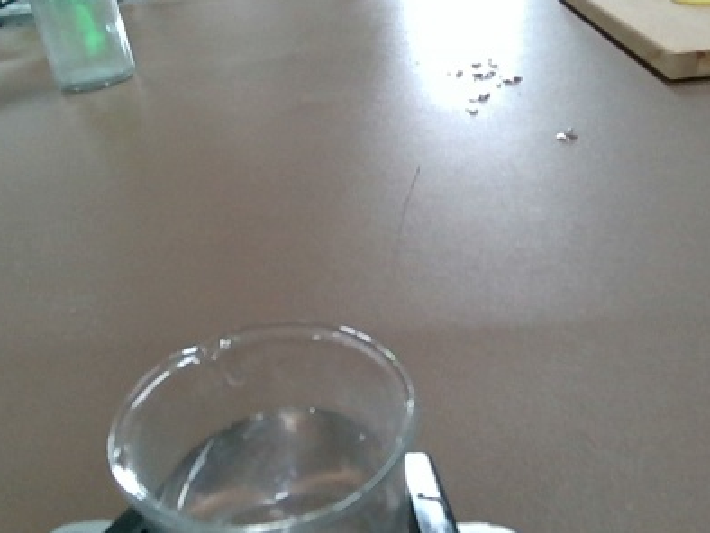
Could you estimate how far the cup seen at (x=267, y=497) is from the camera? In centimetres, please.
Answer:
Around 14.9 centimetres.
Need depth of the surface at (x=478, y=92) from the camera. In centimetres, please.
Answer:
Around 45.2 centimetres.
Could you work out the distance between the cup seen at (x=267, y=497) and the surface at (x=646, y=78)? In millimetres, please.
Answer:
Around 388 millimetres.
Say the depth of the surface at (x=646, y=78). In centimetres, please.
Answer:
Around 43.4 centimetres.
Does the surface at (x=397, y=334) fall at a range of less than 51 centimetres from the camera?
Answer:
Yes.
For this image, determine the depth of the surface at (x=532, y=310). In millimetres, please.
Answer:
Around 237 millimetres.
